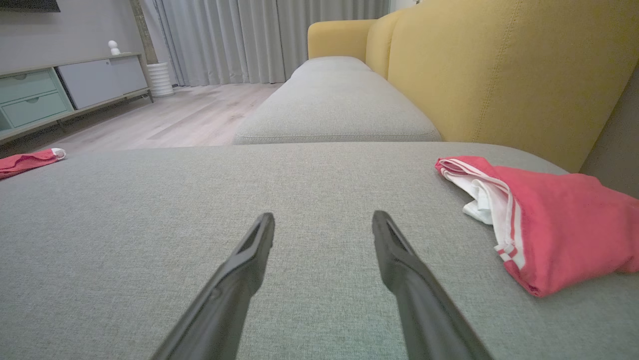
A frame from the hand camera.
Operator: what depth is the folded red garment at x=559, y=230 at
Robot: Depth: 19.9 centimeters.
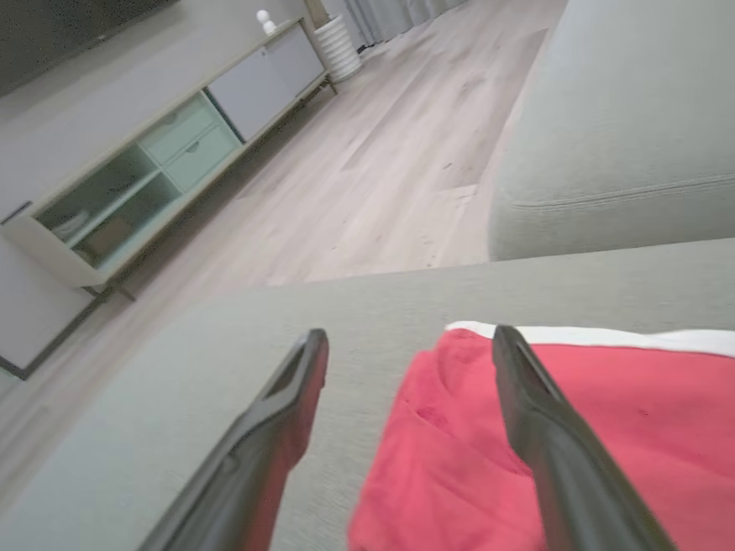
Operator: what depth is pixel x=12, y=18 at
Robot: Depth: 183.1 centimeters.
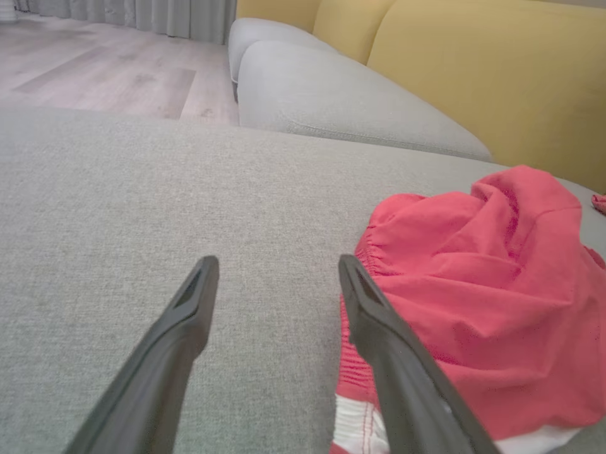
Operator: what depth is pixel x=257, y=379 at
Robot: Depth: 15.2 centimeters.
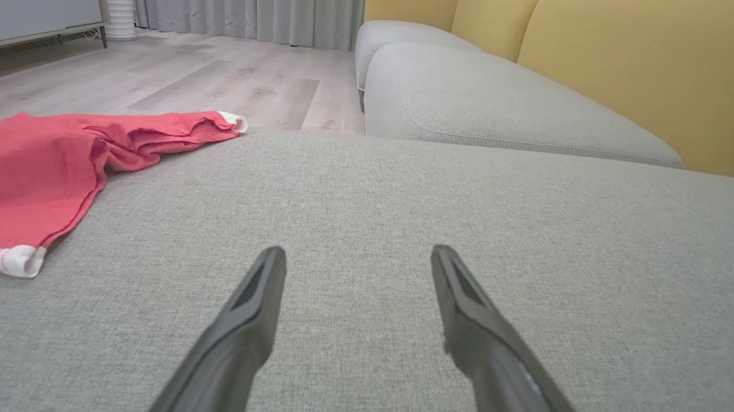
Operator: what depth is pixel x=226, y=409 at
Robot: Depth: 6.2 centimeters.
